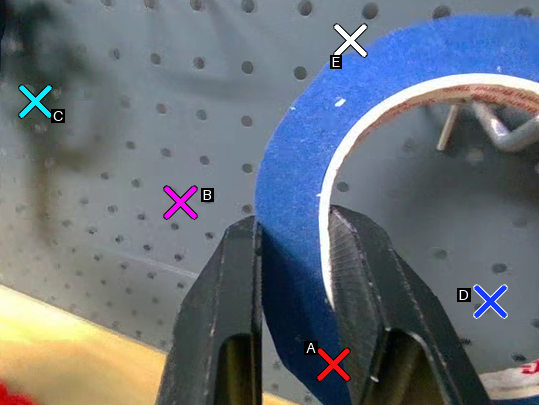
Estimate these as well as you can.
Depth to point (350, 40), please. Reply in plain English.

Close to 15.6 centimeters.

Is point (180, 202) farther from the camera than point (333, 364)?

yes

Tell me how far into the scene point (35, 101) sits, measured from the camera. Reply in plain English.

That's 23.0 centimeters.

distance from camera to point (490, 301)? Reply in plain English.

17.5 centimeters or so.

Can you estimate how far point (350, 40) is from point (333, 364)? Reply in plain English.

13.1 centimeters or so.

